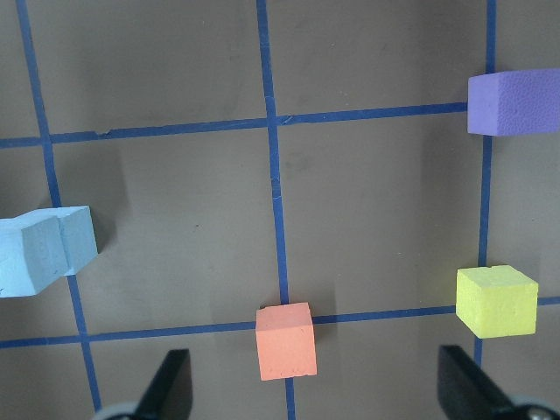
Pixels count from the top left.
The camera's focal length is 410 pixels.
<question>What left-right shift would put the TCP in line with the resting block at (510,102)?</question>
<answer>20.1 cm to the right</answer>
<question>How far should the fingers shift up or down, in the wrist frame, to be in line with the resting block at (510,102)?</question>
<answer>13.3 cm up</answer>
